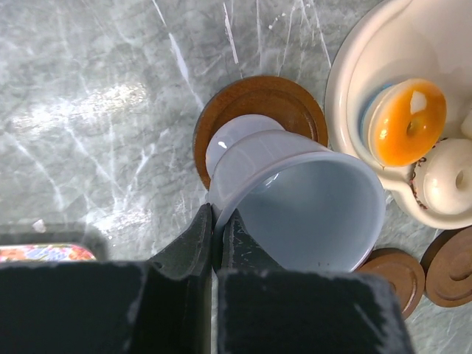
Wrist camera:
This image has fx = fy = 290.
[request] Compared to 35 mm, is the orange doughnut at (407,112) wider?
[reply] yep
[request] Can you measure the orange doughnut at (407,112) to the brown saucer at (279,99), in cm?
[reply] about 9 cm
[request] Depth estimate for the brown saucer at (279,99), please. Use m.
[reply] about 0.22 m
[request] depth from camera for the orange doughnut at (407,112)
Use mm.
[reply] about 211 mm
